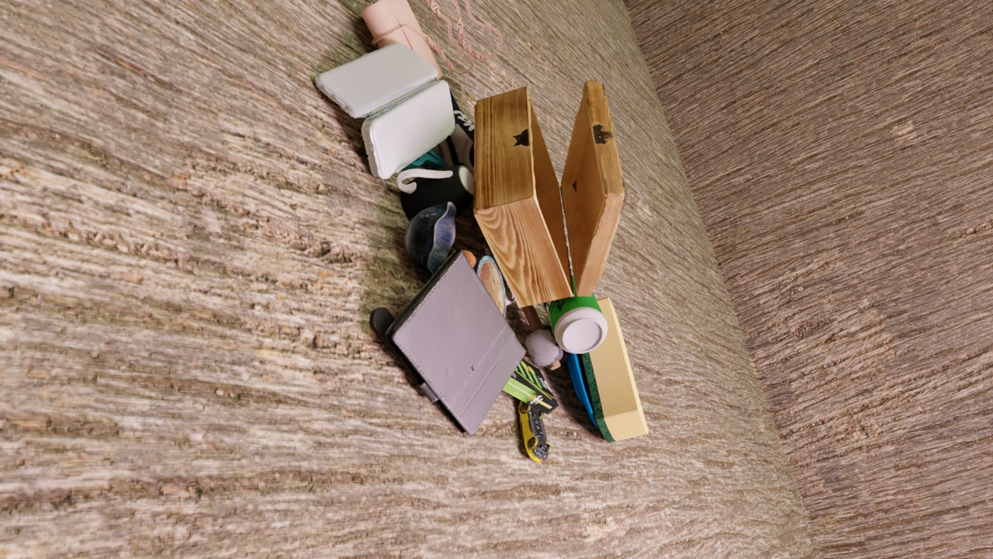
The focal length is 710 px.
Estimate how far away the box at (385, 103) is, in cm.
107.0
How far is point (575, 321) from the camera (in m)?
1.157
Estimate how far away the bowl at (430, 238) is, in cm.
103.2
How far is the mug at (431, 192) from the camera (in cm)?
107.5
